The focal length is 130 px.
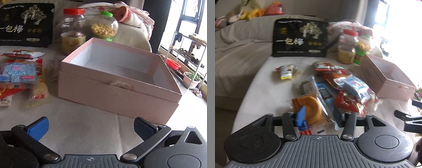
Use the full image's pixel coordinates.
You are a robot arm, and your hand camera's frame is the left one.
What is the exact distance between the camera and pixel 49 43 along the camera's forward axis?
0.438 metres

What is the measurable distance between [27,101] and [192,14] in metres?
3.121

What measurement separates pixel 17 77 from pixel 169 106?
0.840 ft

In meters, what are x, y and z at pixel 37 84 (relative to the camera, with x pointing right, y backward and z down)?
(-0.114, -0.209, 0.001)

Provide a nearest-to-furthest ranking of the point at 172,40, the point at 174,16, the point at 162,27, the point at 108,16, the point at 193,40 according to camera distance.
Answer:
the point at 108,16 < the point at 162,27 < the point at 193,40 < the point at 172,40 < the point at 174,16

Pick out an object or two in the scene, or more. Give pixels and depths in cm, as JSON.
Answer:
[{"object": "pink box", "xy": [117, 98], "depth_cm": 20.6}]

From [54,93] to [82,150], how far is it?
0.416 ft

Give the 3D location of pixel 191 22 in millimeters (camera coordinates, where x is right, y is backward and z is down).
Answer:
(1896, -2128, -1287)

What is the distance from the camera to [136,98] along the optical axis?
0.200 metres

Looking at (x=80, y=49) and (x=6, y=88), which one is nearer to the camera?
(x=6, y=88)

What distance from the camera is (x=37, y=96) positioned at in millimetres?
198

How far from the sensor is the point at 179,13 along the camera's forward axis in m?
2.502

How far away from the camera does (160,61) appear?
0.333 meters

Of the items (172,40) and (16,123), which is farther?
(172,40)

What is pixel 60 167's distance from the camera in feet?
0.153

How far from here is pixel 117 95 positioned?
0.205 metres

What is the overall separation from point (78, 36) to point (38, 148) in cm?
37.3

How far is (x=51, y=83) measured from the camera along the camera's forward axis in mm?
260
